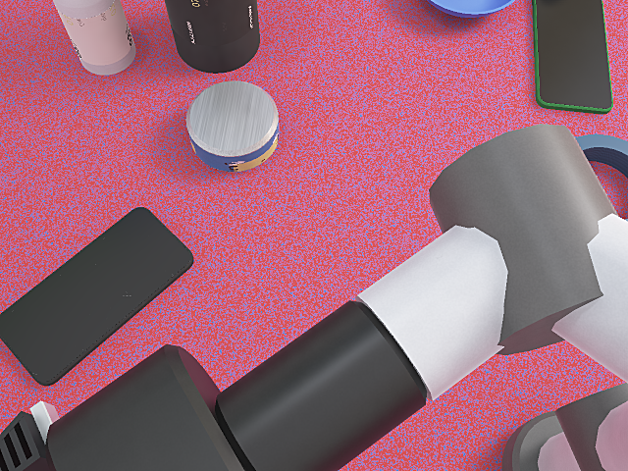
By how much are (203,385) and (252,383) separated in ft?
0.09

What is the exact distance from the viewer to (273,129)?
0.59 metres

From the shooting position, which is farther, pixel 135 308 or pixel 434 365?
pixel 135 308

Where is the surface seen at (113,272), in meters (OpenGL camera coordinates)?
(-0.172, -0.032, -0.558)

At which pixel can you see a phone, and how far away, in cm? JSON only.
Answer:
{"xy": [93, 295], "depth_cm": 54.8}

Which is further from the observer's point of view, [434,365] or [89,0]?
[89,0]

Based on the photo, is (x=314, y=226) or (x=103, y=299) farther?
(x=314, y=226)

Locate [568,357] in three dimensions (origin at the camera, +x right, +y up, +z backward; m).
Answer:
(0.211, -0.101, -0.540)

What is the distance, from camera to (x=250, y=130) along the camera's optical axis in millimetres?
591

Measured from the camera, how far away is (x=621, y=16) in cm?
70.4

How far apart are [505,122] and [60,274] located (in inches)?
17.29

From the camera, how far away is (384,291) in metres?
0.24

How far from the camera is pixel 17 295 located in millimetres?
556

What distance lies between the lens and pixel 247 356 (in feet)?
1.76

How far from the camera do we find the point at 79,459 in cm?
22.5

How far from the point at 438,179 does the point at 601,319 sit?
8.0 centimetres

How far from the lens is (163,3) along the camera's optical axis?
0.70 m

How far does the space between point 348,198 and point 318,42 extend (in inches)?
7.40
